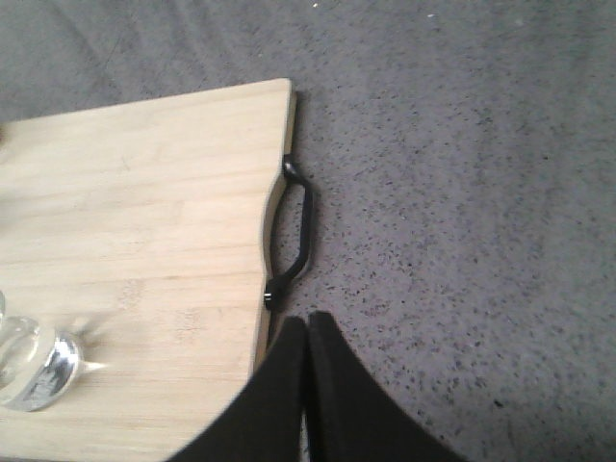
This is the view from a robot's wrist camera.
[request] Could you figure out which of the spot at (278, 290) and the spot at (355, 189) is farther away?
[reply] the spot at (355, 189)
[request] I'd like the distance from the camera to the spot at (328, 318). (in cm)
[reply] 11.3 centimetres
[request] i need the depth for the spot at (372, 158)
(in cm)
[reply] 32.4 centimetres
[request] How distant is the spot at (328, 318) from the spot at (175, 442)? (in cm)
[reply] 15.3 centimetres
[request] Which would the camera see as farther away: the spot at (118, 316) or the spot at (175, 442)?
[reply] the spot at (118, 316)
